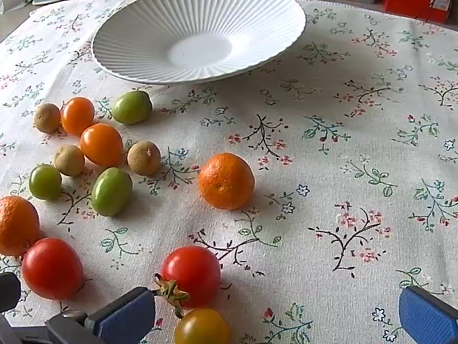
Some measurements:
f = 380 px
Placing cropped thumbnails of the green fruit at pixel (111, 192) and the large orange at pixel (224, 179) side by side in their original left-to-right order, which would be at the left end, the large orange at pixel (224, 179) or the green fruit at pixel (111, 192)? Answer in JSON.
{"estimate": "the green fruit"}
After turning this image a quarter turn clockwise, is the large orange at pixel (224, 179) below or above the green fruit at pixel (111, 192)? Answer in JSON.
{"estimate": "below"}
